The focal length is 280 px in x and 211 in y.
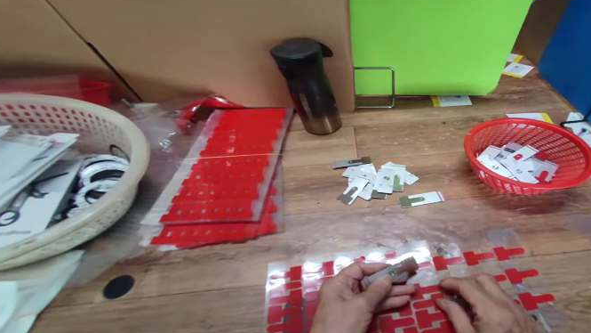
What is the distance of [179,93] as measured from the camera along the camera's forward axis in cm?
62.5

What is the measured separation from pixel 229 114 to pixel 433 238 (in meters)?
0.49

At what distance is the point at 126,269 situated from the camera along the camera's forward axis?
0.43 metres

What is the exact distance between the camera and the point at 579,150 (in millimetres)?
298

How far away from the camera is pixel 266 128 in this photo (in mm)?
557

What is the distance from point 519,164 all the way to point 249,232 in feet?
1.35

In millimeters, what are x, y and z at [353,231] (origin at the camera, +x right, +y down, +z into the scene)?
(77, 117, 367)

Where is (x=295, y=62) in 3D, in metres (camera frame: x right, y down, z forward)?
(0.003, -0.192, 0.411)

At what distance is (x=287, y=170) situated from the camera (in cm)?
48.6

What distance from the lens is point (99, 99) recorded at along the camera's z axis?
2.036 feet

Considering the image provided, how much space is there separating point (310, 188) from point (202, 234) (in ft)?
0.54

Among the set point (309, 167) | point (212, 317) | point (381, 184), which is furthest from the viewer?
point (309, 167)

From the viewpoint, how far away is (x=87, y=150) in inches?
22.63

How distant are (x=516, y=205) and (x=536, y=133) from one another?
161 mm

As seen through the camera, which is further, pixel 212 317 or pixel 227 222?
pixel 227 222

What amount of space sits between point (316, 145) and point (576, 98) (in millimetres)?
505

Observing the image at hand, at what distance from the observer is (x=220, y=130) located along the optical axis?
0.59m

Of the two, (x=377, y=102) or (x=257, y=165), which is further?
(x=377, y=102)

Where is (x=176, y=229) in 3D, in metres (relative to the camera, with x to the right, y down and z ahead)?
(-0.156, 0.117, 0.449)

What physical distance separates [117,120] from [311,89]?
27.8 cm

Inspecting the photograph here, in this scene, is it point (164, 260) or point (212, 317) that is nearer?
point (212, 317)

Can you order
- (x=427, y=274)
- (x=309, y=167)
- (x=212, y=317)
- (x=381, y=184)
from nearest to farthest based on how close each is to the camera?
(x=427, y=274)
(x=212, y=317)
(x=381, y=184)
(x=309, y=167)

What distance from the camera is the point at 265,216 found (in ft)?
1.39
